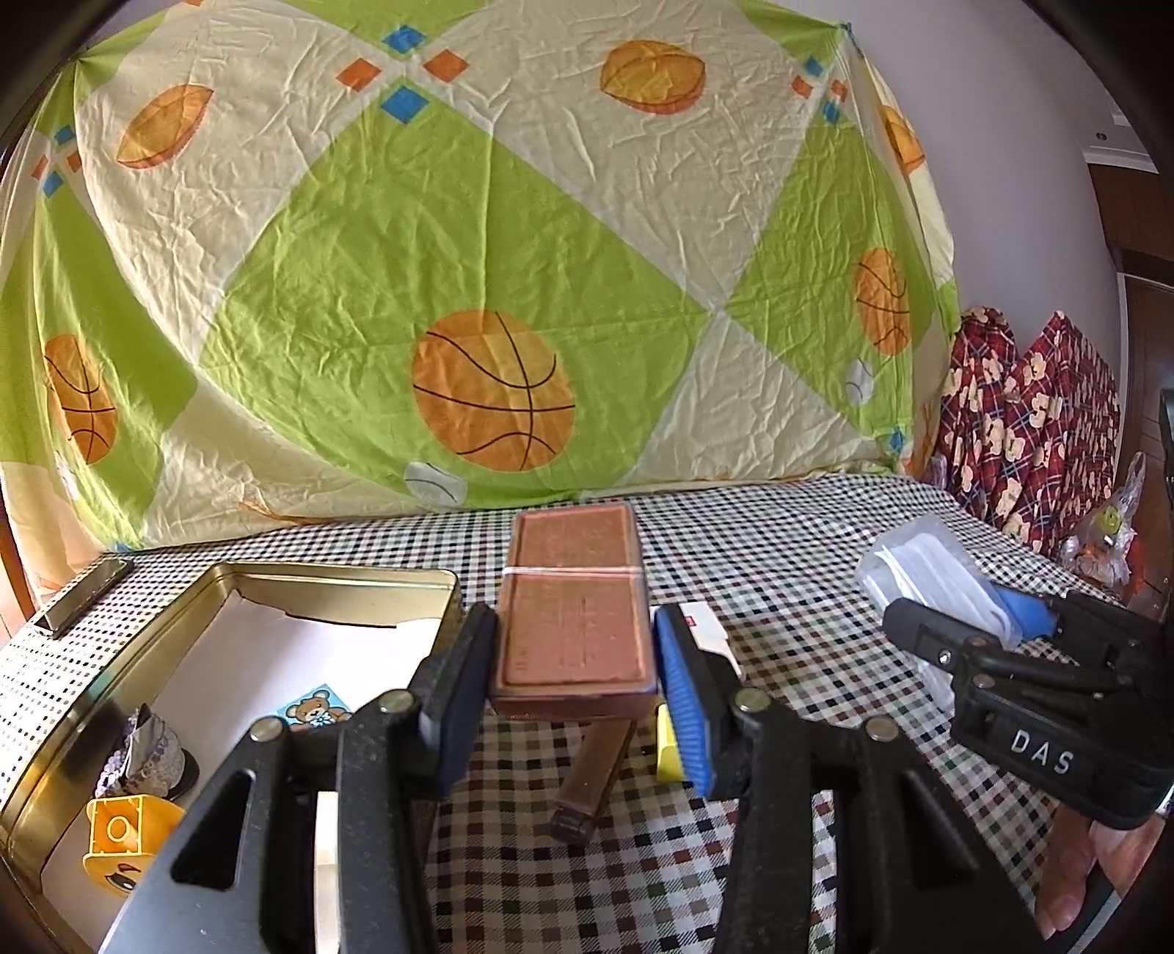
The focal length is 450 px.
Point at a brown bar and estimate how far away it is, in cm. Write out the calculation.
Position in the image: (577, 637)
Opposite edges: (500, 619), (647, 609)
Size in the image = sqrt((647 - 500)^2 + (619 - 609)^2) = 147 px
True size ≈ 4.0 cm
Distance from the camera = focal length * true size / size in the image = 450 * 4.0 / 147 = 12.2 cm
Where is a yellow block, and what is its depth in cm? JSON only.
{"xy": [670, 770], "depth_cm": 16.7}
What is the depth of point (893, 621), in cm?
13.2
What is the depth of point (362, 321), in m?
0.348
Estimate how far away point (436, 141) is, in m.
0.302
